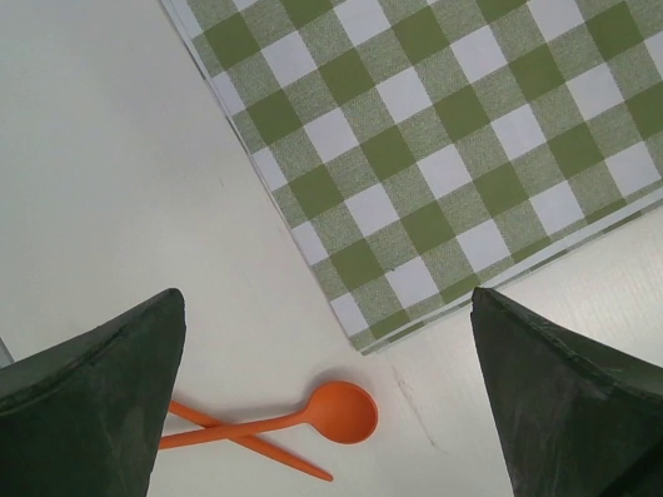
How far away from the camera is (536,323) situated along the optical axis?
0.365 ft

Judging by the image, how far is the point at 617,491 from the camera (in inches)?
2.95

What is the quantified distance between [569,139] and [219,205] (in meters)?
0.21

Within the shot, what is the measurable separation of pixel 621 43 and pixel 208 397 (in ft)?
1.07

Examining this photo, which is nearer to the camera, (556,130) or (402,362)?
(556,130)

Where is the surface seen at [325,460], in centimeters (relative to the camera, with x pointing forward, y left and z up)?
(31.7, 0.4, -13.7)

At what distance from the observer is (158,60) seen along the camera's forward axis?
288 millimetres

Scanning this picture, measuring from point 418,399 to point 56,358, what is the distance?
0.25 metres

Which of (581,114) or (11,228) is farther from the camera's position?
(11,228)

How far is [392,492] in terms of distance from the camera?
0.32m

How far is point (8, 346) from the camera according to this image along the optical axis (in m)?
0.32

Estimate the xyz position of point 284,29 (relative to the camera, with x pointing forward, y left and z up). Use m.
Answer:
(0.281, 0.027, 0.128)

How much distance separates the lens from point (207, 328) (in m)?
0.31

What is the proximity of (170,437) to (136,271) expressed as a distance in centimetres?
10.8

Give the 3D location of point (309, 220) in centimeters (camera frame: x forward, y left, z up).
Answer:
(29.6, 1.3, 1.7)

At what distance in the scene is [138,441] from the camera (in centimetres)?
11.4

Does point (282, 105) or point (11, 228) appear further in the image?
point (11, 228)

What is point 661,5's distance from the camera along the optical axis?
267mm

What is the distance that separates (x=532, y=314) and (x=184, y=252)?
0.23m

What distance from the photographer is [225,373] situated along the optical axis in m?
0.31

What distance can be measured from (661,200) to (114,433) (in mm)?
306
